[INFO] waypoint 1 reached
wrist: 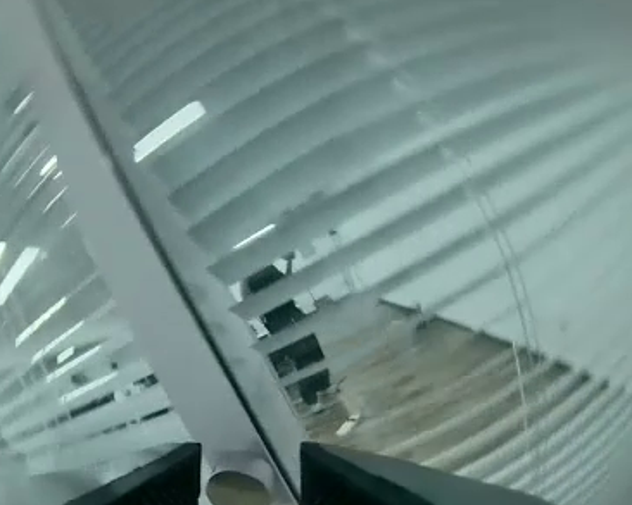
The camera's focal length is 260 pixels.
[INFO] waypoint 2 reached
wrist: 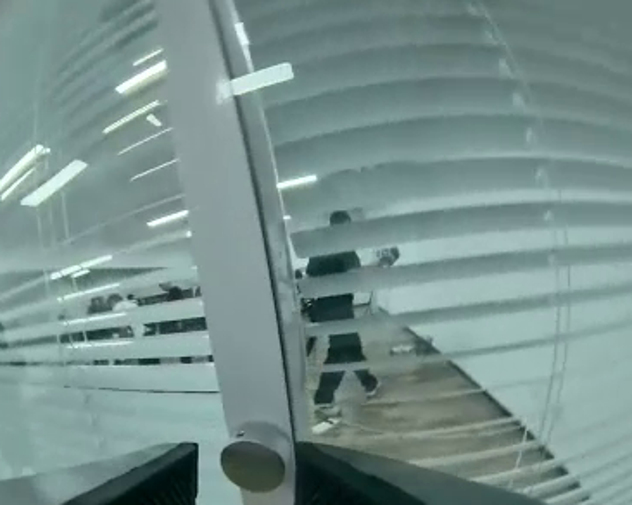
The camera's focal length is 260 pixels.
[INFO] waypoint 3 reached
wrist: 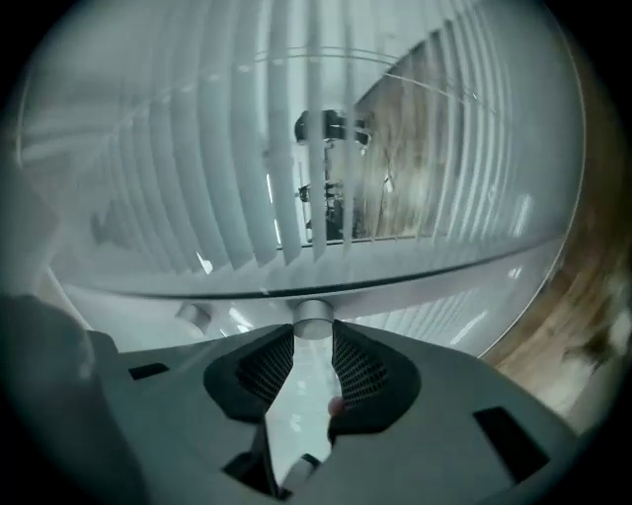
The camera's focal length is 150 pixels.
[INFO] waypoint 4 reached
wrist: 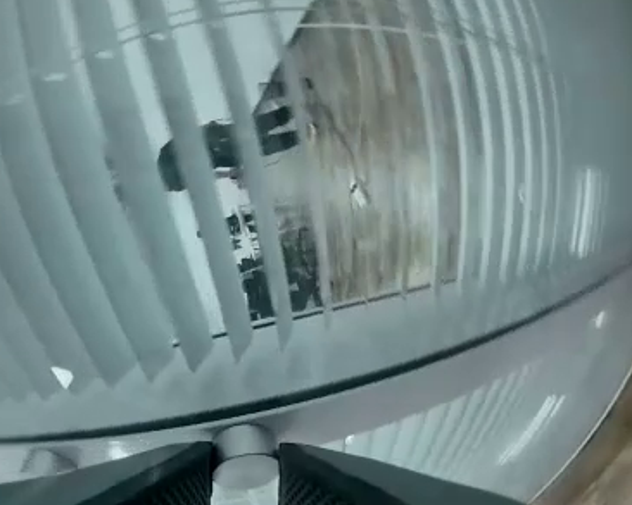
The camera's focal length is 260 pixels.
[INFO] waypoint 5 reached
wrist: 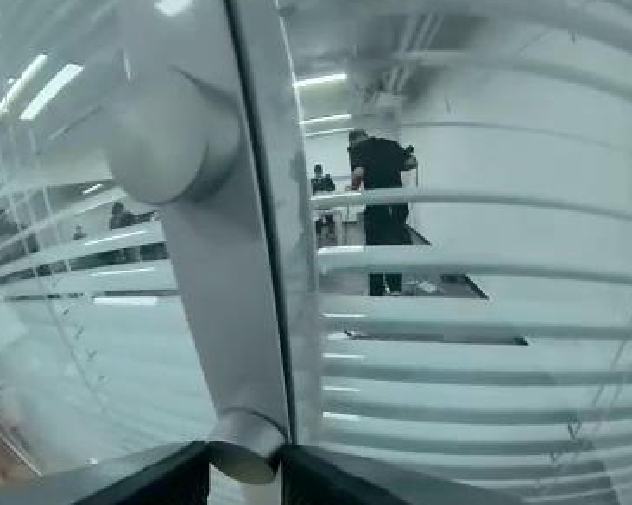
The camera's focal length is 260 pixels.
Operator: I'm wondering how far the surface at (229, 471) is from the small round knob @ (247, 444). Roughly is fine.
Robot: 2 centimeters
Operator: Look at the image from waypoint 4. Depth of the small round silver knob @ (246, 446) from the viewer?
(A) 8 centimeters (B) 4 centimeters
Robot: A
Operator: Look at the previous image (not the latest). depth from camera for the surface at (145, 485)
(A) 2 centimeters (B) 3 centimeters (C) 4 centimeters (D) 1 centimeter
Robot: C
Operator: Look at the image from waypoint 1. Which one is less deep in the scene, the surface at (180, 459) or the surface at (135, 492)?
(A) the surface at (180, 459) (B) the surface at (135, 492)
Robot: B
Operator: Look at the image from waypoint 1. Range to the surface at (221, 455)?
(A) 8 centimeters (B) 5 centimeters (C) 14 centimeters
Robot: A
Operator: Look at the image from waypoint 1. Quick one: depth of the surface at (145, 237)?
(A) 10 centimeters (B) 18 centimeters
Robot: A
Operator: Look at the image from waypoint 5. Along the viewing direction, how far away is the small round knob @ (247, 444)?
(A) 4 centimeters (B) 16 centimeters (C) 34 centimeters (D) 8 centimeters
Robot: D
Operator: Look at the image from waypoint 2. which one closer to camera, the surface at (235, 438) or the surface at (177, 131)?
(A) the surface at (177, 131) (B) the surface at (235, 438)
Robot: B
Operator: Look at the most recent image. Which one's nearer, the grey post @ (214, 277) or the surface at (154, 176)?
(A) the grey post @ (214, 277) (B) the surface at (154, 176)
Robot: B
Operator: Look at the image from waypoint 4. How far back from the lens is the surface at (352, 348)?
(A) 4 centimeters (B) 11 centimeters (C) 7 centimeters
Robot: B
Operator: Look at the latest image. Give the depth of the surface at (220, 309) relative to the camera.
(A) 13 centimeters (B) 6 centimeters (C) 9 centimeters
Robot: C
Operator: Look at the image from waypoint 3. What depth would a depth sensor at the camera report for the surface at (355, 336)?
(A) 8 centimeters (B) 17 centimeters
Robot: A
